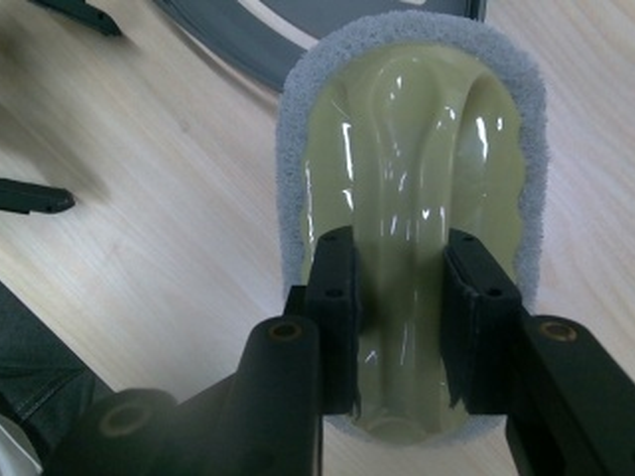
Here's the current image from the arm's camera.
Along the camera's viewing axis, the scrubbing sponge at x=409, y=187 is 0.09 metres out.
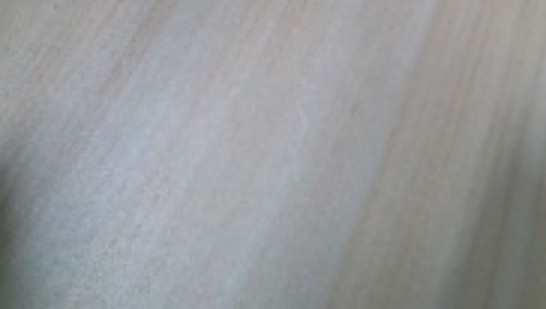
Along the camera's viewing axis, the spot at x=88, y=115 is 0.10 metres out.
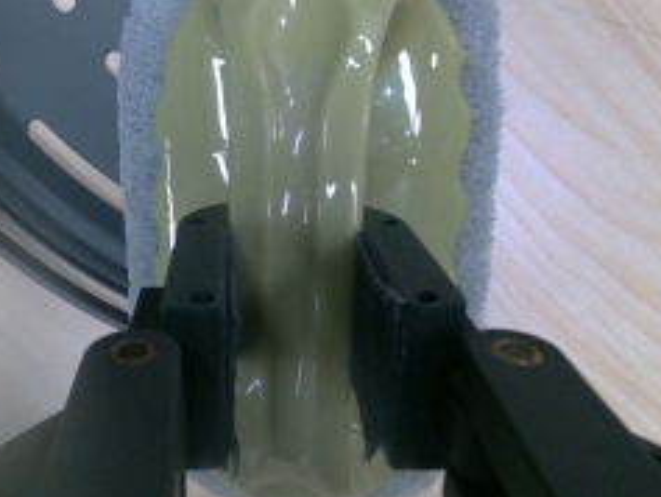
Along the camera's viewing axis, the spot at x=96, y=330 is 0.24 metres out.
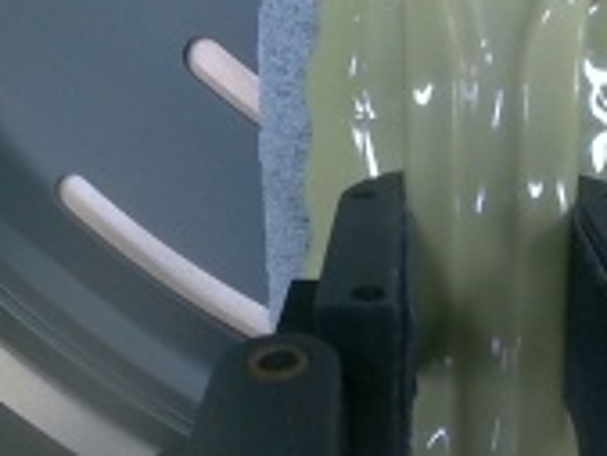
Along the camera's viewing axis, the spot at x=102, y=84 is 0.17 metres out.
